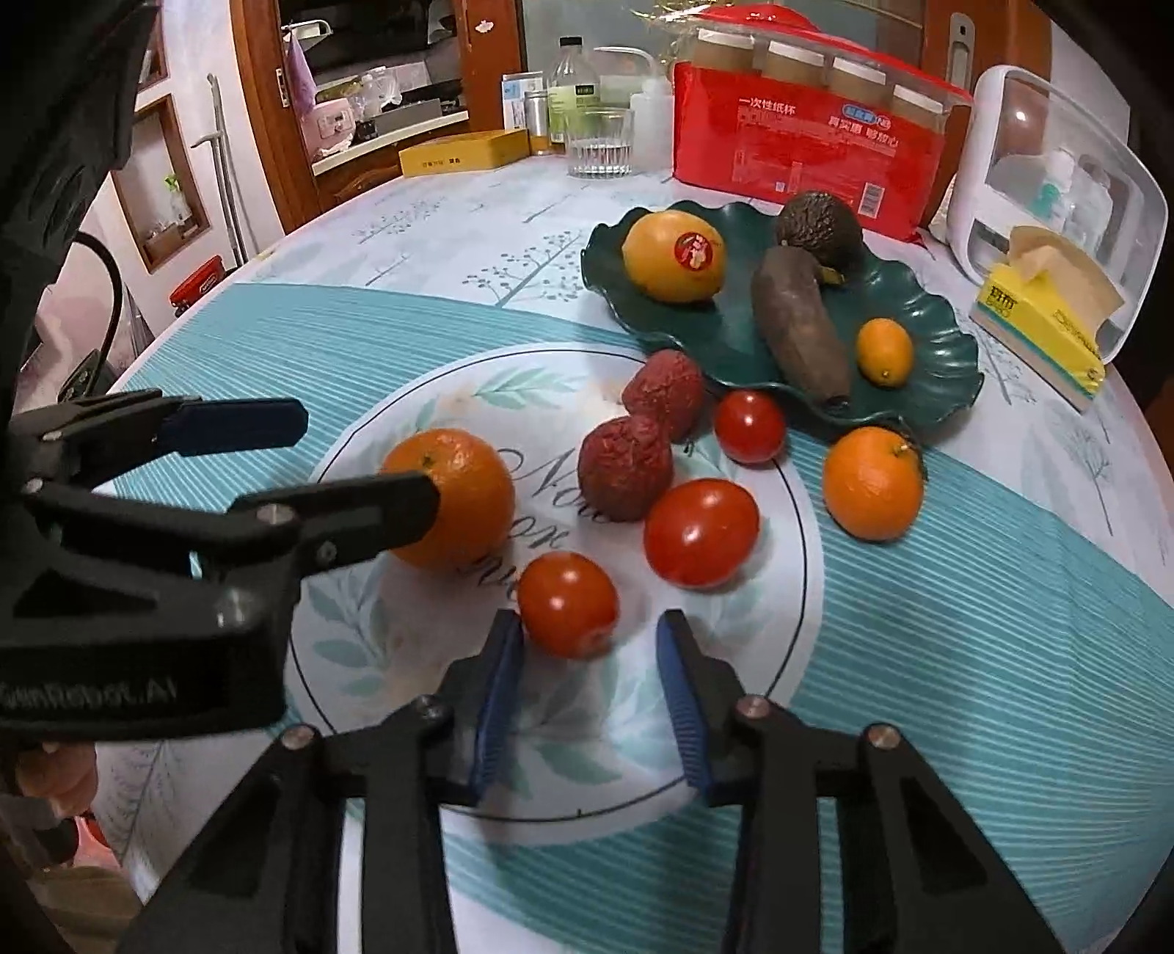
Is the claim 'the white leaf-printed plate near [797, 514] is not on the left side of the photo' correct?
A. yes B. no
A. yes
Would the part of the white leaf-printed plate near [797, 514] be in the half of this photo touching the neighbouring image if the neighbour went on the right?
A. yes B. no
A. yes
